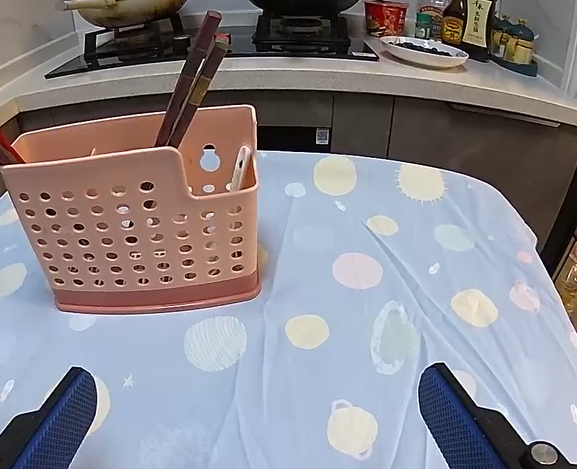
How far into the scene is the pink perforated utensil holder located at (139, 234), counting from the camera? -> Roughly 26.5cm.
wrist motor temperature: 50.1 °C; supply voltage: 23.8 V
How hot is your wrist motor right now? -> My wrist motor is at 50.1 °C.
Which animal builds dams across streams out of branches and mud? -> The beaver
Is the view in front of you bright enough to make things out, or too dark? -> Bright enough
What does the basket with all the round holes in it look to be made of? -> It looks like it's made of plastic.
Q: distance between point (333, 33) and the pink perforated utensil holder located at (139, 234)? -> About 82.8cm.
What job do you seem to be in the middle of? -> I seem to be doing something with the utensils or their basket on the table, but I'm not holding anything yet.
